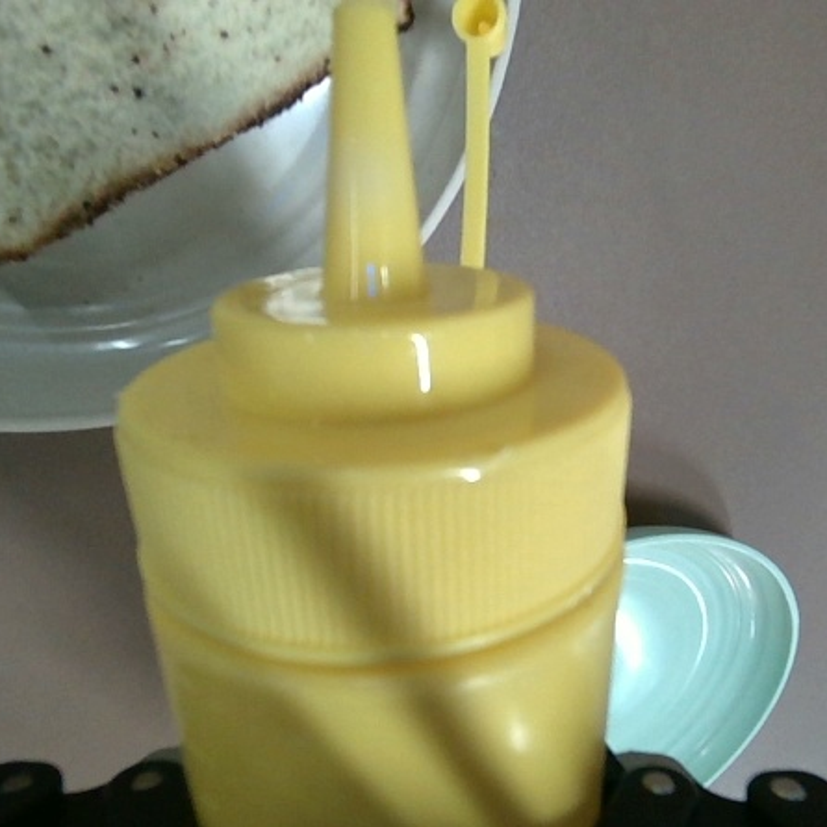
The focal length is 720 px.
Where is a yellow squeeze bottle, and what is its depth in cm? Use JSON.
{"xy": [373, 477], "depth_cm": 5.8}
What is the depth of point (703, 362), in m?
0.26
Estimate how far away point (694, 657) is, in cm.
33.0
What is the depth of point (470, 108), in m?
0.15
